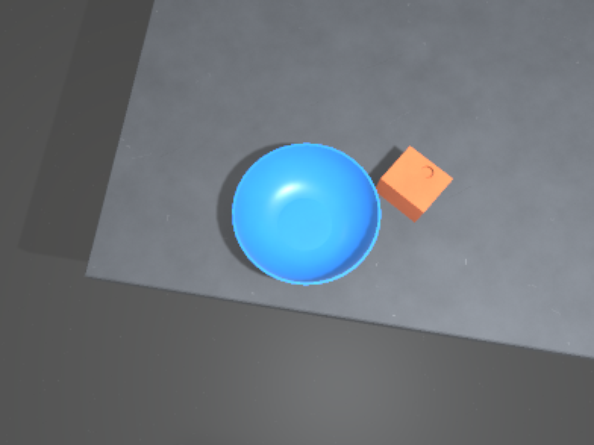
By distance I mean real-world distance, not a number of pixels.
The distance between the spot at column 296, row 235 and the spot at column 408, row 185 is 14.3 cm.
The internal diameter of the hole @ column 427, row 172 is 1.6 cm.
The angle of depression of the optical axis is 73°.
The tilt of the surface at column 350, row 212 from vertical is 52°.
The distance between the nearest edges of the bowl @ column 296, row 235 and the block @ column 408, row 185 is 1.7 cm.
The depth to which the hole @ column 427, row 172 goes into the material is 0.4 cm.
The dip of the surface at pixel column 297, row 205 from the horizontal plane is 1°.
